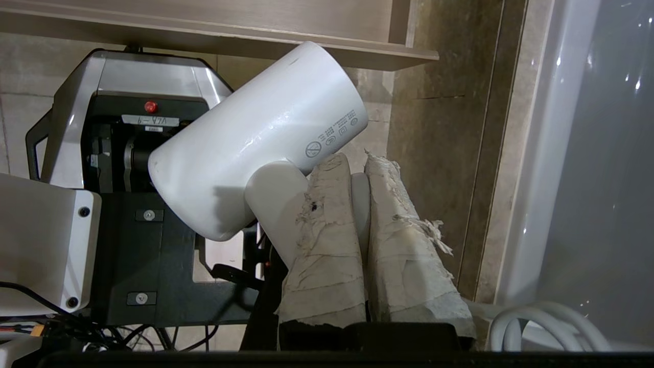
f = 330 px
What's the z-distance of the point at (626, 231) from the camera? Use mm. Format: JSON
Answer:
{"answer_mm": 528}
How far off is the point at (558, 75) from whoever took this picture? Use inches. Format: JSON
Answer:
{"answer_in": 21.2}
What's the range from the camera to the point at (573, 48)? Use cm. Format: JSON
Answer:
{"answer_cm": 53.0}
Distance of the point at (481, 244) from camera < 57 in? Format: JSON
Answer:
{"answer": true}
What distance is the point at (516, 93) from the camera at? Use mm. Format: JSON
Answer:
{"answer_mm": 549}
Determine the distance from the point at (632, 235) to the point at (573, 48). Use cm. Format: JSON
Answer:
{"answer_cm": 31.9}
